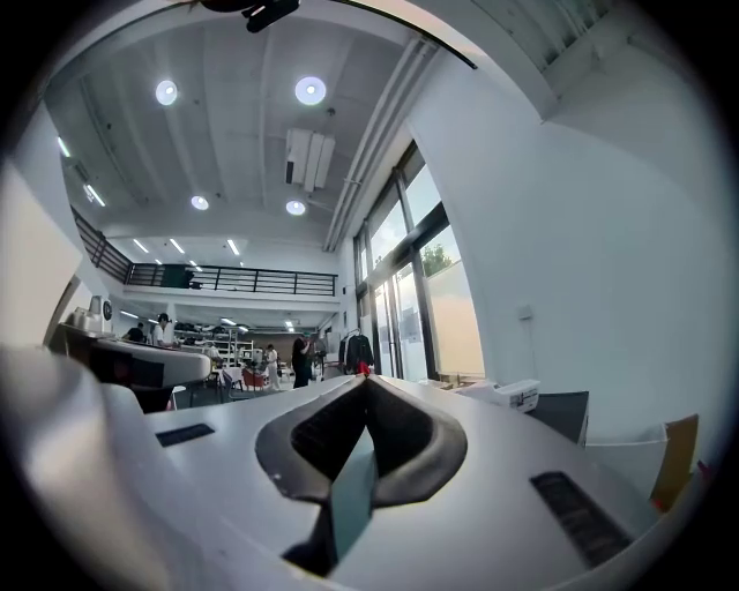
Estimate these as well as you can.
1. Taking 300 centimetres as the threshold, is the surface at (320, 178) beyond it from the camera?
Yes.
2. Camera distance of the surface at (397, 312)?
Its depth is about 287.6 centimetres.
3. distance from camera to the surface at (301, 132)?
Approximately 275.8 centimetres.
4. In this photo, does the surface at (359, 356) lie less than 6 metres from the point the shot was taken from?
Yes.
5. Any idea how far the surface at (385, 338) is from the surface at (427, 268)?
That's roughly 162.2 centimetres.
